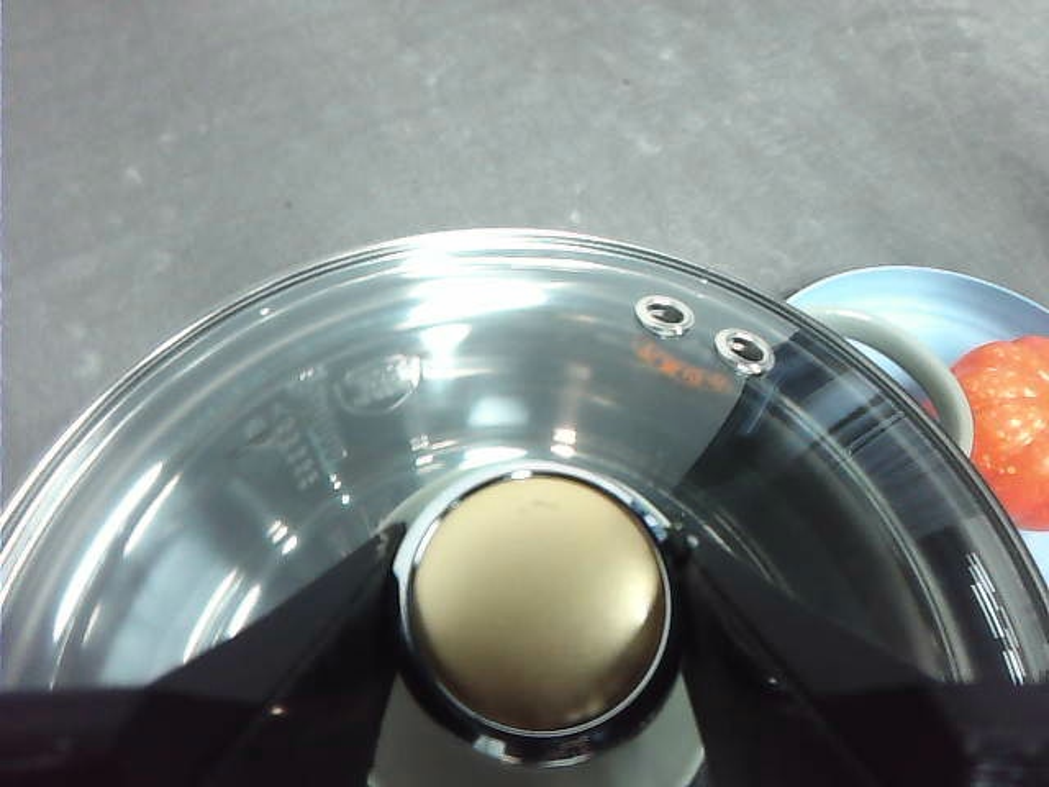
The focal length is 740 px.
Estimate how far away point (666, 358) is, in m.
0.210
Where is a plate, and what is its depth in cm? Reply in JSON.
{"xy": [959, 312], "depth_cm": 39.2}
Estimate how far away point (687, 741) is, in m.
0.119
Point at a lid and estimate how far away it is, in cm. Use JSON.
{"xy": [402, 369], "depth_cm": 21.9}
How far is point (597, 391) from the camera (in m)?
0.218
